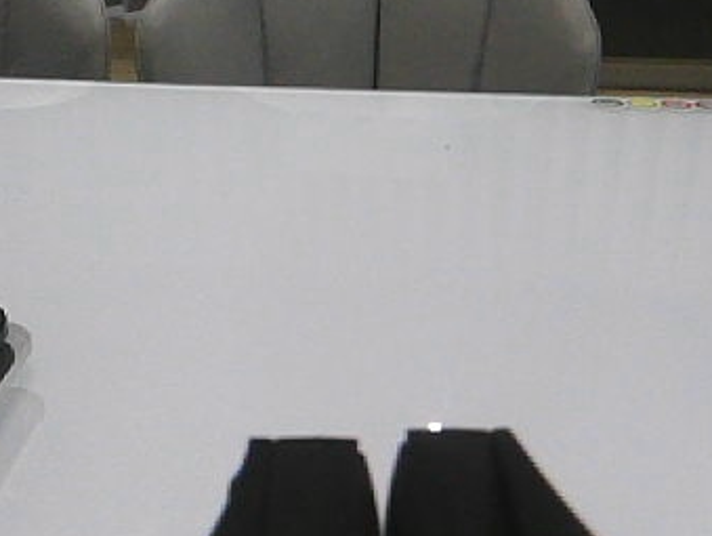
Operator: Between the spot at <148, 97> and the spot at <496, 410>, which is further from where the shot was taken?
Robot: The spot at <148, 97> lies farther out.
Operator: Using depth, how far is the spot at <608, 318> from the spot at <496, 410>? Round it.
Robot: Straight line: 4 in.
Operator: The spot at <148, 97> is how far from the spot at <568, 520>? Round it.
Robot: It's about 31 in.
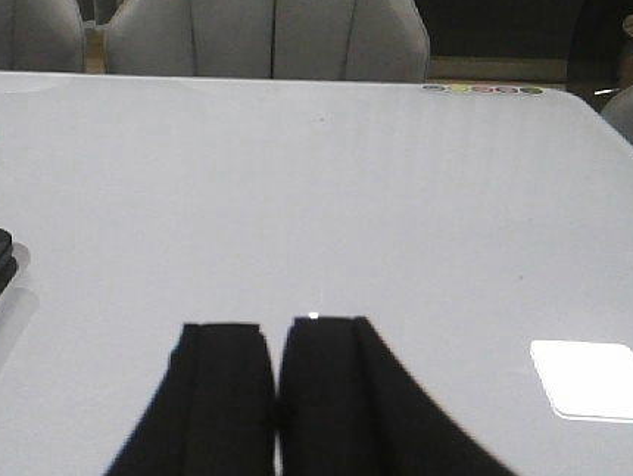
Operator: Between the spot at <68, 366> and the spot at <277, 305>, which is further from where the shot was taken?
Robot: The spot at <277, 305> lies farther out.
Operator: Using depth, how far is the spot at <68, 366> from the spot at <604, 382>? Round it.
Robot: Straight line: 11 in.
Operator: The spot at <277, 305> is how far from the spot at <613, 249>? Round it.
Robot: It's about 10 in.
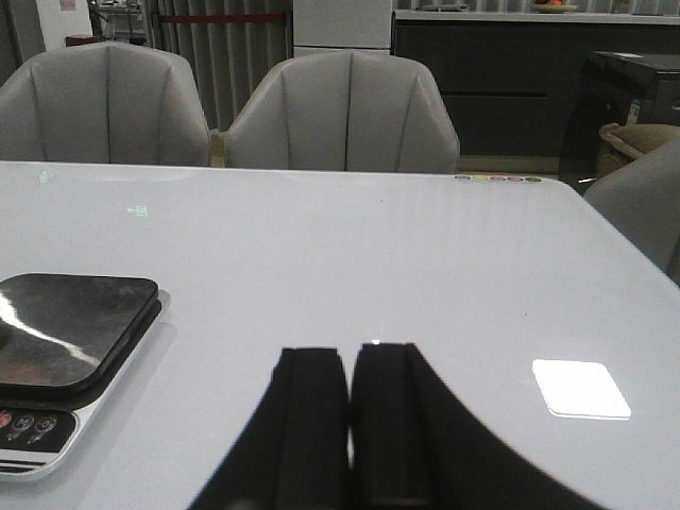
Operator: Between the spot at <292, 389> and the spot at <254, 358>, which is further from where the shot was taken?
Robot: The spot at <254, 358> lies farther out.
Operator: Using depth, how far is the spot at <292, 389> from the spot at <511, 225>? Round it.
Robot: Straight line: 24 in.
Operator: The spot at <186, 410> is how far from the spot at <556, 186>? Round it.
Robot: It's about 26 in.
